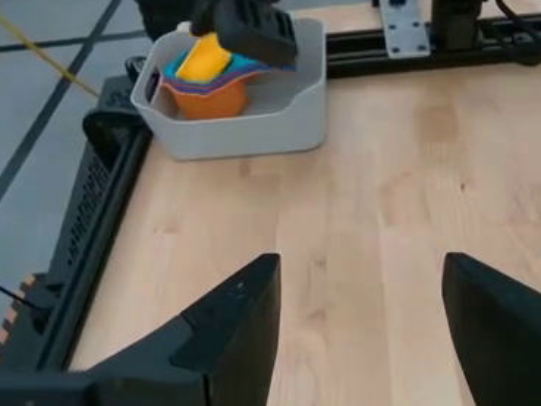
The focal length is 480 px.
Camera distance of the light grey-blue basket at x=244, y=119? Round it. The depth of the light grey-blue basket at x=244, y=119 is 47 cm.
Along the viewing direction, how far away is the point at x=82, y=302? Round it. The camera is separated from the point at x=82, y=302 by 42 cm.
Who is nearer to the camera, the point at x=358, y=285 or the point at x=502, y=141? Comparing the point at x=358, y=285 and the point at x=502, y=141, the smaller distance from the camera belongs to the point at x=358, y=285.
